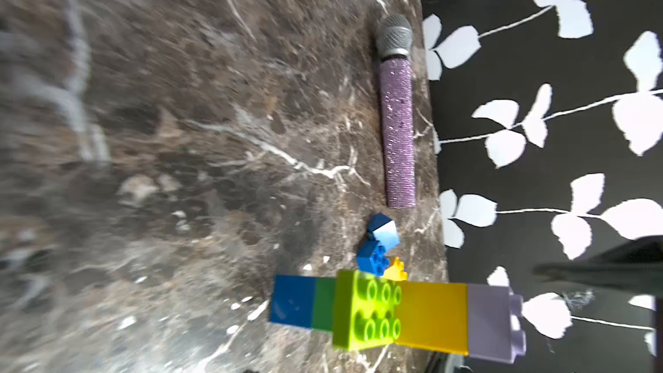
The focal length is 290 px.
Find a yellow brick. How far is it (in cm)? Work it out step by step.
Pixel: (433, 307)
Edges: (398, 316), (466, 319)
Apparent span = √((466 - 398)² + (319 - 316)²) = 68 px
Physical span ≈ 3.5 cm
Depth = focal length × physical span / apparent span = 290 × 3.5 / 68 = 14.9 cm
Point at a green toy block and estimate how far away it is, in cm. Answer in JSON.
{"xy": [369, 296], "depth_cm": 13.4}
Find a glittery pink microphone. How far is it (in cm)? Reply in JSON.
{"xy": [395, 31], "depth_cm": 37.3}
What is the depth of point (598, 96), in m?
0.574
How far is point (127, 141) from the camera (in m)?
0.140
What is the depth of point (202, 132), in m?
0.174
